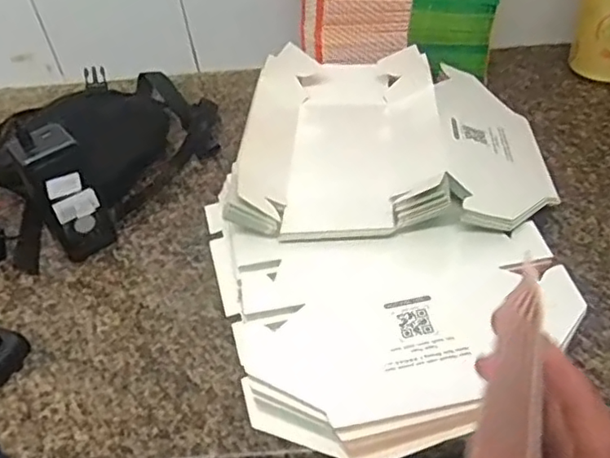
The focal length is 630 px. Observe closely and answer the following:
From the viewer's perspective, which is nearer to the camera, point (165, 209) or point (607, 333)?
point (607, 333)

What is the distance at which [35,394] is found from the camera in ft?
1.83

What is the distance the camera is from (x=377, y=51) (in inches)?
31.29

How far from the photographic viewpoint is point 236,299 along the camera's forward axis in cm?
60.4

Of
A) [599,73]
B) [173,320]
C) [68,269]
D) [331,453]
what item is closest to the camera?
[331,453]

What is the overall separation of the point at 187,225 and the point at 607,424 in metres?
0.52

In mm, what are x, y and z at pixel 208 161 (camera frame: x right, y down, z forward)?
(-117, -84, 778)

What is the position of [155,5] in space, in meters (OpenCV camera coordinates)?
(-0.209, -0.315, 0.888)

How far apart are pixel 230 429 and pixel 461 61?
53.1cm

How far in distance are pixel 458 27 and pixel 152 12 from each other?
1.411 ft

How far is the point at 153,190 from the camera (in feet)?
2.46

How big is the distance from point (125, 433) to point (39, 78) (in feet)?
2.14

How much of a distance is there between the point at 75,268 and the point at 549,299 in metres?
0.47

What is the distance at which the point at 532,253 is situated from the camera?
22.68 inches

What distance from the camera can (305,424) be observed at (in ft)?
1.62

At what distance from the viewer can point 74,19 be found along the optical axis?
35.61 inches

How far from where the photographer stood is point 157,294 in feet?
2.06

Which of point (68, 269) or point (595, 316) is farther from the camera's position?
point (68, 269)

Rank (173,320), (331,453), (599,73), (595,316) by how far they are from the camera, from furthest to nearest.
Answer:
(599,73), (173,320), (595,316), (331,453)

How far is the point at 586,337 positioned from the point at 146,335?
39.3 centimetres

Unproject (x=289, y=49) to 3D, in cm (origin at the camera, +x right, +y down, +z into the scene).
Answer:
(-1.8, -21.7, 75.3)

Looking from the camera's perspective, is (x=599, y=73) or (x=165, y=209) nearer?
(x=165, y=209)

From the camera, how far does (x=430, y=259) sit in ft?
1.90
